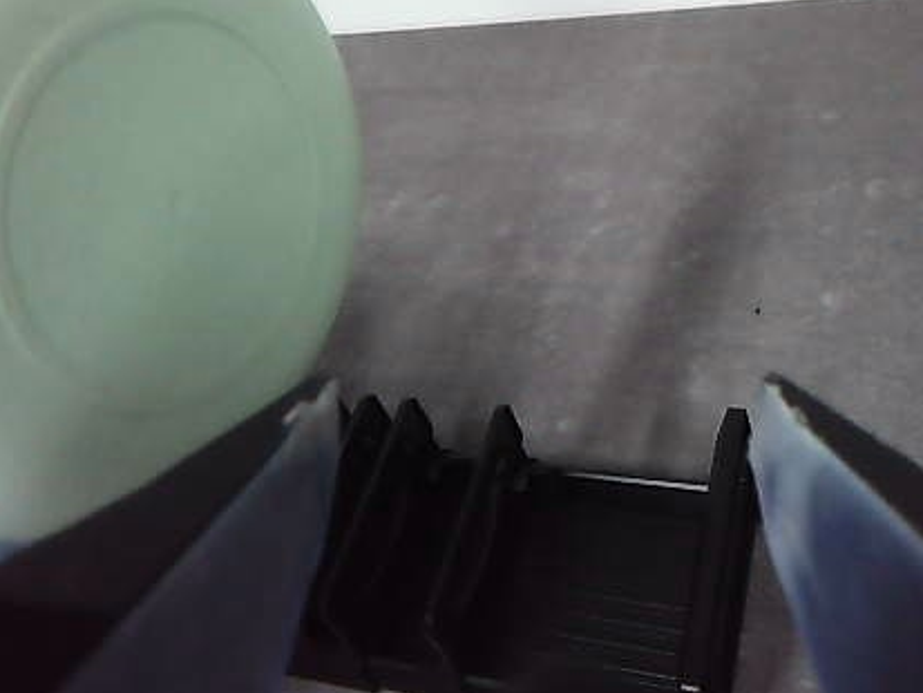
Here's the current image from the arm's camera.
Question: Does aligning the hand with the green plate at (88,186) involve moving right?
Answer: no

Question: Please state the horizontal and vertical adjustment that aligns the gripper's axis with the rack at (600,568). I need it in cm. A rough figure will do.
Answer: right by 2, down by 26

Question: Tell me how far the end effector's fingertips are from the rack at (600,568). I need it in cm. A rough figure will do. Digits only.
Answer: 37

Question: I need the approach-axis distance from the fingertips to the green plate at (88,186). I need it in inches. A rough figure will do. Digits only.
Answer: 5

